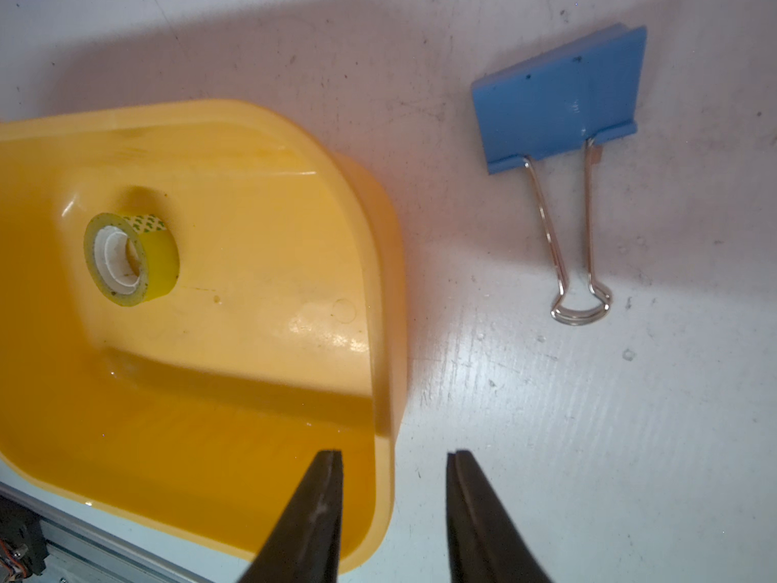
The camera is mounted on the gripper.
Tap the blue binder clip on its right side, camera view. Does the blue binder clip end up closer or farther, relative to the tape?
closer
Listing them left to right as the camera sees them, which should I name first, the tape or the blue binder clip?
the tape
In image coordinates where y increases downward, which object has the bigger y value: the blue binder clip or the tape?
the tape
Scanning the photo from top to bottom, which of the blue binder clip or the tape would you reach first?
the blue binder clip
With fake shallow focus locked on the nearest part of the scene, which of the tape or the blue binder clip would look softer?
the tape
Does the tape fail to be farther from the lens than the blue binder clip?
no
